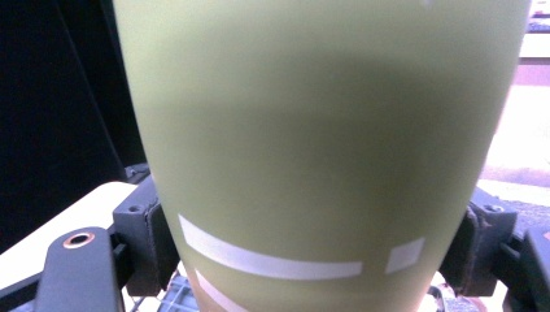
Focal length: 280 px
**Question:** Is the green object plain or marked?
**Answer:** It has white markings on it.

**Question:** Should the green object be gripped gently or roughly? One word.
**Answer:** Gently

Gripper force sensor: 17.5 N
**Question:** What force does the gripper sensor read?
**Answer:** 17.5 N

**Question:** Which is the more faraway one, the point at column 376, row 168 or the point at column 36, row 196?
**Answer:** the point at column 36, row 196

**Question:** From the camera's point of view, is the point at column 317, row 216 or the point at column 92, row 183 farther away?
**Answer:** the point at column 92, row 183

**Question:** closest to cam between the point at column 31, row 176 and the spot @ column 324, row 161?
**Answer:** the spot @ column 324, row 161

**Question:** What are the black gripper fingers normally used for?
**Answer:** Grasping and holding objects

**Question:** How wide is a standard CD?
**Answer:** About 12 cm

